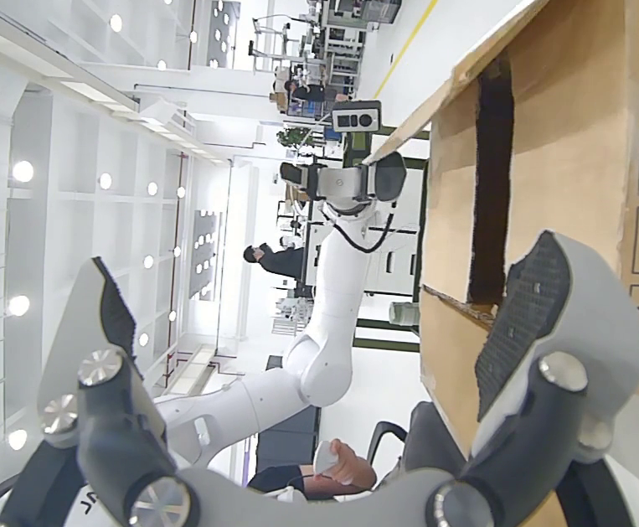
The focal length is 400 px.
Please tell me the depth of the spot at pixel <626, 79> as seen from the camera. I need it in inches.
About 6.8 in from the camera.
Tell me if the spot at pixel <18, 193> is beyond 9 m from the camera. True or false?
False.
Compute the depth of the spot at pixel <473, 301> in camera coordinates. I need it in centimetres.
About 37.4 cm.
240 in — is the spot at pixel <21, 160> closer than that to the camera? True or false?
True.
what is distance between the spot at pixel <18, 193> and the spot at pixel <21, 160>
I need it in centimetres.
The distance is about 41.7 cm.
